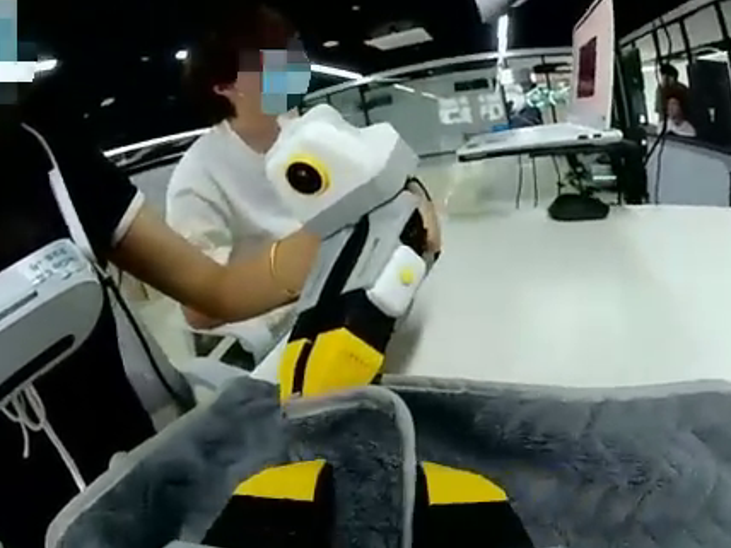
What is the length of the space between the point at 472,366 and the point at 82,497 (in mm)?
250

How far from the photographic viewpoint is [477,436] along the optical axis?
142 mm

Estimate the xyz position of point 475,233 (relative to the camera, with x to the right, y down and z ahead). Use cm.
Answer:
(16.3, -6.2, 51.6)

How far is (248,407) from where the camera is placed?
0.221 metres

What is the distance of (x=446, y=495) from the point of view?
0.081 metres

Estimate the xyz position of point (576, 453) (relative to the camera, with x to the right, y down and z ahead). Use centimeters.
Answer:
(9.0, 7.4, 11.9)

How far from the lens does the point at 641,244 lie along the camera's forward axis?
1.169 feet

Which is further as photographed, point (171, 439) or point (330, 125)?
point (330, 125)

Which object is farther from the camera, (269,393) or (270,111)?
(270,111)

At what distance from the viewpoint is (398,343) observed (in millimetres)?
296

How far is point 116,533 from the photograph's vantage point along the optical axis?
9.4 cm

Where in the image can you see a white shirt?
[214, 198]

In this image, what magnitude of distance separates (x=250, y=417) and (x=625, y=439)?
215mm

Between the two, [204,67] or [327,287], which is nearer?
[327,287]

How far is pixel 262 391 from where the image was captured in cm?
23.6

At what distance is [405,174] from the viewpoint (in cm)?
20.1

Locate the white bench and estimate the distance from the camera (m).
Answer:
(649, 284), 0.275 m

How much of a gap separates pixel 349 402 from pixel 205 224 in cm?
55.6

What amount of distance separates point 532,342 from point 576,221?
1.074 ft
